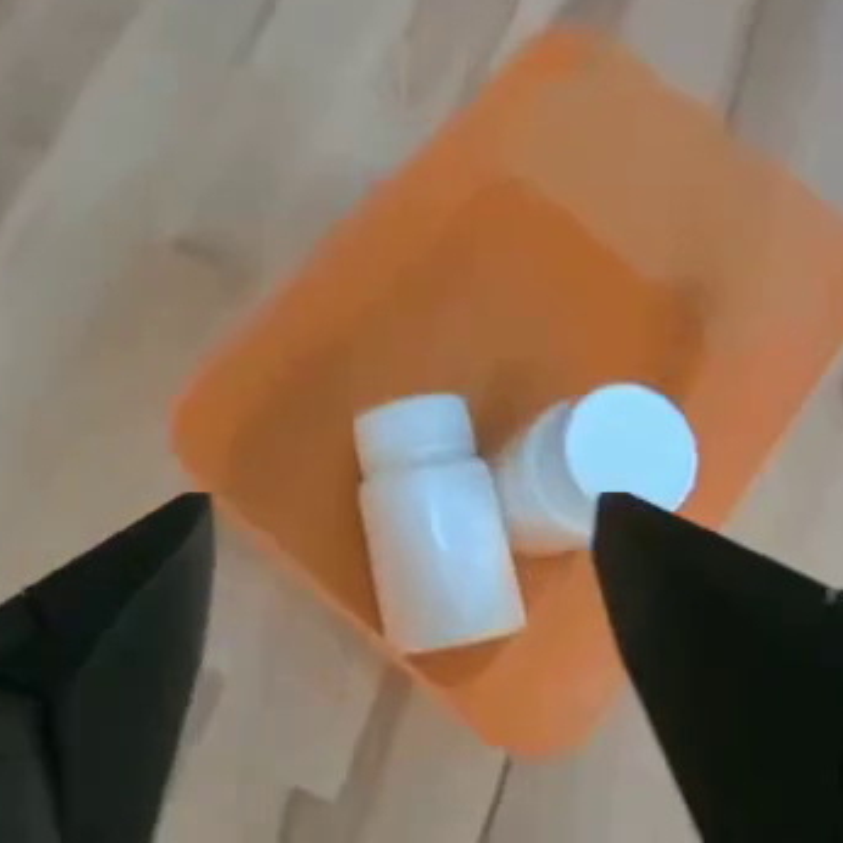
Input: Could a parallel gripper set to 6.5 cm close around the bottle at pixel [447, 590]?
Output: Yes.
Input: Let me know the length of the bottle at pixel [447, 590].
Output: 6.9 cm.
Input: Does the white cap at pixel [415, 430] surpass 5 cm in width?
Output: No.
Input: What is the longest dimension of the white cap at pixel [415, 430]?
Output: 3.3 cm.
